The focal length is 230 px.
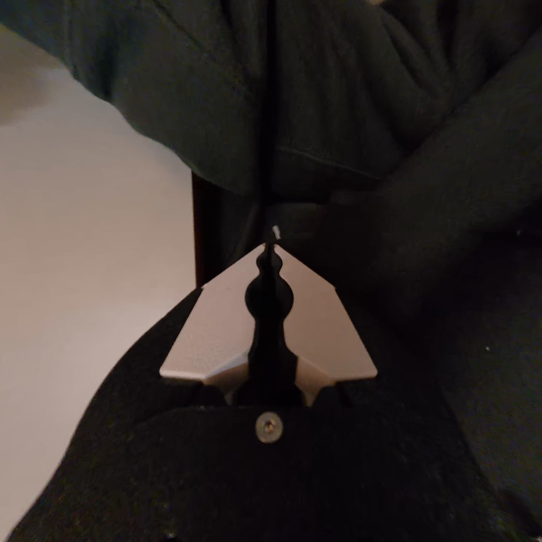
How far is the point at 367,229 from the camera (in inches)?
4.49

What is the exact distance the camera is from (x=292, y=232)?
0.14 meters

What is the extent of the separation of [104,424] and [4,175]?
140 mm

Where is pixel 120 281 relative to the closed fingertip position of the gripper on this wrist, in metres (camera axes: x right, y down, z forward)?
(-0.076, 0.020, -0.037)

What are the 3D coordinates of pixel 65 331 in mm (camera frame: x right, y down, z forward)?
(-99, 29, 109)

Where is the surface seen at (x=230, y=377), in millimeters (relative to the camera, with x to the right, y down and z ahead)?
(-12, 32, 68)

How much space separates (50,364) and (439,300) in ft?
0.57

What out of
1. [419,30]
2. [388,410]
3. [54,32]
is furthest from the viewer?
[419,30]

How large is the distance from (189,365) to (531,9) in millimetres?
188

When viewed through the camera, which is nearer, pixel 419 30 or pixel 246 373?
pixel 246 373

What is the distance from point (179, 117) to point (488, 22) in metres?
0.14

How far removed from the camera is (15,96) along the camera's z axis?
0.389 feet

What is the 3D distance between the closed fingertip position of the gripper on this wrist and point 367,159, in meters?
0.08

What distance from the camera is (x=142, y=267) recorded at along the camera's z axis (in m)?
0.12

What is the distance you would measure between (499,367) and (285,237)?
0.10 metres

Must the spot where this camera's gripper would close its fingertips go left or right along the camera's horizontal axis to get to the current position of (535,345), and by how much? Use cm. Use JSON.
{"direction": "right", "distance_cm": 7.9}

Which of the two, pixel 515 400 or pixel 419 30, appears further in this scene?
pixel 419 30

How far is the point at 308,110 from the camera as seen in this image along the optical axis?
0.363 ft

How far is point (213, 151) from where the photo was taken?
0.10 metres

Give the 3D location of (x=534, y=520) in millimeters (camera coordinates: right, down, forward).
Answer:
(77, 73, 67)

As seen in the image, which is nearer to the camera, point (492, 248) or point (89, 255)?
point (492, 248)

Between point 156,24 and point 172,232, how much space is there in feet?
0.25

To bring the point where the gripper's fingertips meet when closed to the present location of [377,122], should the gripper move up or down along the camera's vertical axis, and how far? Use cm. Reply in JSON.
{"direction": "up", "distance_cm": 6.4}

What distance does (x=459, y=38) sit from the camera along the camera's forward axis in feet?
0.34

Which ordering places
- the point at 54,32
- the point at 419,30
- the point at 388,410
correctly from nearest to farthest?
1. the point at 388,410
2. the point at 54,32
3. the point at 419,30

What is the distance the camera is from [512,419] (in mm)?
69

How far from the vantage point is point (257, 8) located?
78 mm
